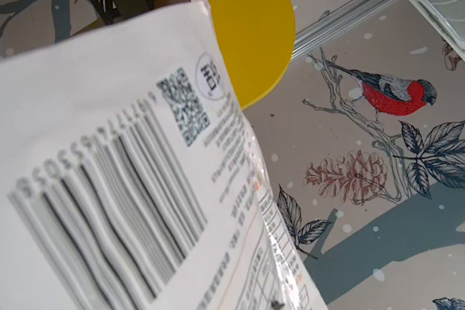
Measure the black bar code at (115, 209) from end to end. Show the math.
Actual size ≈ 2.9 cm
Opposite edges: (74, 144), (164, 286)
Size in pixels = √((164 − 74)² + (286 − 144)²) = 168 px
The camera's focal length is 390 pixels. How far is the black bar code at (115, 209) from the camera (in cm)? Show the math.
Depth = focal length × actual size ÷ size in pixels = 390 × 2.9 ÷ 168 = 6.7 cm
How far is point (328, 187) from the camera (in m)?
0.83
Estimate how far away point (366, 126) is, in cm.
84.5
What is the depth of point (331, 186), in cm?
82.6
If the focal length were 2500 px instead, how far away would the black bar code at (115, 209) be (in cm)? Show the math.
Depth = focal length × actual size ÷ size in pixels = 2500 × 2.9 ÷ 168 = 43.2 cm
